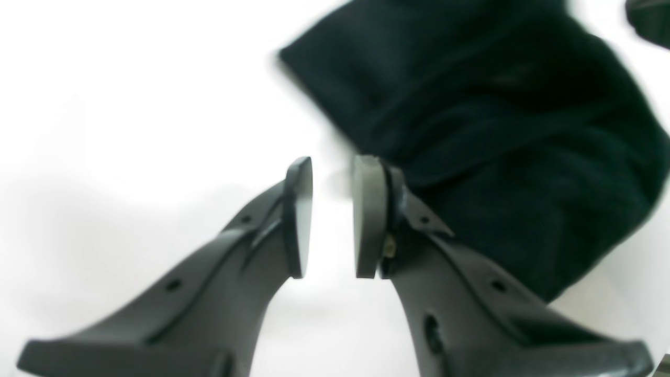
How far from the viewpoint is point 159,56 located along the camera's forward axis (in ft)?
0.680

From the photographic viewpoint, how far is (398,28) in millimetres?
192

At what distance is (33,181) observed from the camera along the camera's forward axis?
19.9cm

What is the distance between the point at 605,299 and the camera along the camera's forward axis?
184mm

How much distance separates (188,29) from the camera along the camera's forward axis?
0.687 feet

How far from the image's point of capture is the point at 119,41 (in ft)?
0.692

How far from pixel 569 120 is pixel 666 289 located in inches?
5.11

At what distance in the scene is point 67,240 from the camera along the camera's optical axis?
0.191m

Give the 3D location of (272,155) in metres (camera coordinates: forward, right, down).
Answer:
(0.194, -0.047, -0.025)

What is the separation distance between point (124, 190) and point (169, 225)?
0.136 ft

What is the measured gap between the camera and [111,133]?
0.658 ft

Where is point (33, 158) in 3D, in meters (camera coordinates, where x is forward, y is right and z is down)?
(0.201, -0.222, -0.024)

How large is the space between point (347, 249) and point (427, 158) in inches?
3.03

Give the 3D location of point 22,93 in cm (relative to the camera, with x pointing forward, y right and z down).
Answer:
(20.9, -24.1, -7.4)

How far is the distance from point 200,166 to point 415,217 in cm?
16.3

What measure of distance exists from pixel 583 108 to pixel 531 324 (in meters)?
0.209

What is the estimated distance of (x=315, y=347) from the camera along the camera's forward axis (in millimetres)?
176

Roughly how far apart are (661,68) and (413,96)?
0.176 meters
